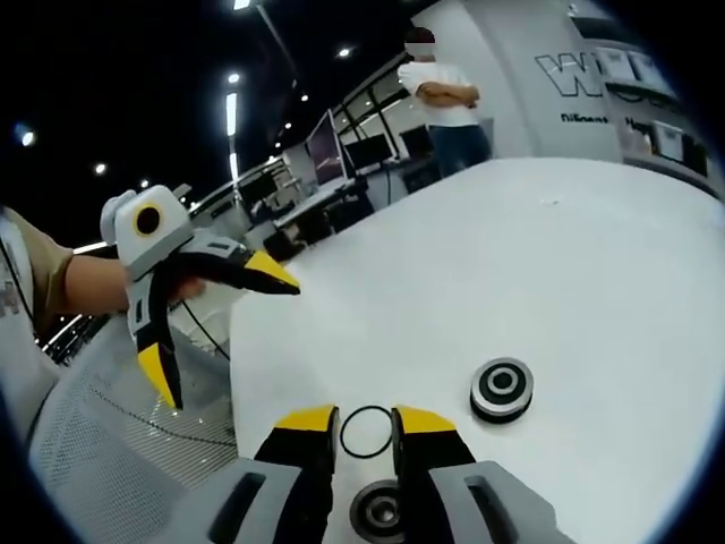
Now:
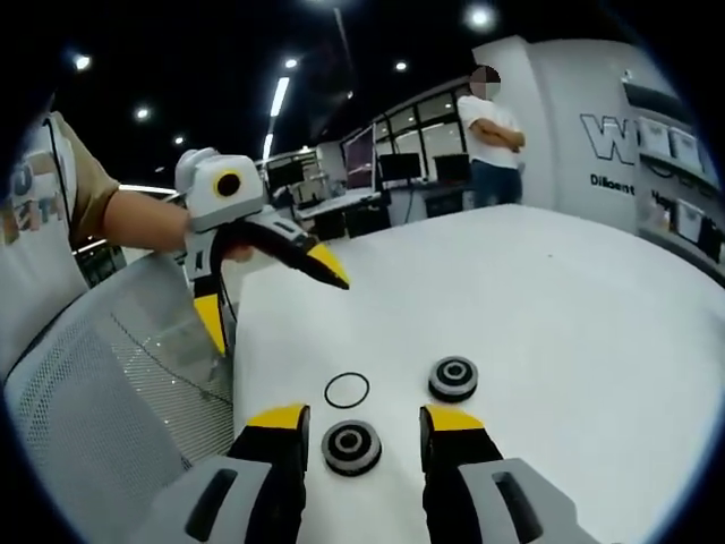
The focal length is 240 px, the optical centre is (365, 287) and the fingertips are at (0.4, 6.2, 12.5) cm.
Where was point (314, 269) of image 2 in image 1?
[258, 281]
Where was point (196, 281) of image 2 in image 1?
[138, 334]
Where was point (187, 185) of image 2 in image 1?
[112, 234]
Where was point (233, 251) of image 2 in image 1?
[182, 288]
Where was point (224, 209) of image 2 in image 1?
[153, 247]
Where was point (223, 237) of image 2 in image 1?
[165, 277]
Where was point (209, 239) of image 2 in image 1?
[146, 285]
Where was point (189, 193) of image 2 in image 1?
[117, 242]
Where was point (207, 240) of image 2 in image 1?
[145, 286]
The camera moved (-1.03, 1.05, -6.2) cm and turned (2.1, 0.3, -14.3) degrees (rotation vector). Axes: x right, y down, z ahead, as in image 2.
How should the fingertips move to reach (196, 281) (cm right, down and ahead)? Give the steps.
Match in image 1: (138, 334)
Lens distortion: too large to triangulate
Depth by eye ~ 16.5 cm
Right of the camera ~ -14.1 cm
Down from the camera ~ -0.5 cm
From the fingertips = (right, down, depth) - fingertips = (-14.1, -0.5, 16.5) - (0.4, 6.2, 12.5) = (-14.5, -6.7, 4.0) cm
Is that point where the fingertips would close? no
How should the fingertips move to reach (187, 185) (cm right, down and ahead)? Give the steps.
Match in image 1: (112, 234)
Lens distortion: too large to triangulate
Depth by eye ~ 16.6 cm
Right of the camera ~ -16.9 cm
Down from the camera ~ -9.7 cm
From the fingertips = (right, down, depth) - fingertips = (-16.9, -9.7, 16.6) - (0.4, 6.2, 12.5) = (-17.3, -15.9, 4.1) cm
Is that point where the fingertips would close? no
